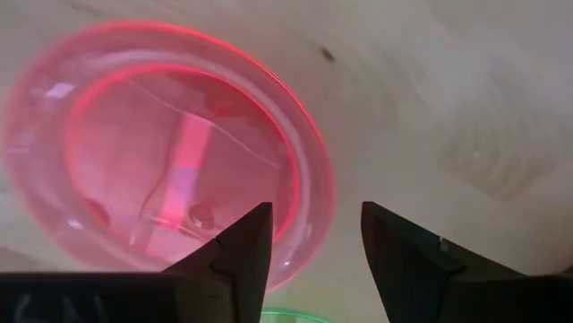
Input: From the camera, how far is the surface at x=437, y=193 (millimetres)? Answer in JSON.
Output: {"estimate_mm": 155}
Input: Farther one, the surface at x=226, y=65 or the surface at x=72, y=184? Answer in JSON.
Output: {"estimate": "surface at x=72, y=184"}
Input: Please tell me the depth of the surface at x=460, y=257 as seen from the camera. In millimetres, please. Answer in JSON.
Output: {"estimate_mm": 64}
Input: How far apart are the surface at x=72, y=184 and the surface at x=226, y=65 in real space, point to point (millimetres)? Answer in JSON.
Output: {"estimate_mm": 117}
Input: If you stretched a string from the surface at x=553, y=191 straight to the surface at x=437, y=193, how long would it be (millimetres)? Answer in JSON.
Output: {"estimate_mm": 59}
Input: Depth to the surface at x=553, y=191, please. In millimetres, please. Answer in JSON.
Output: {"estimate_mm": 149}
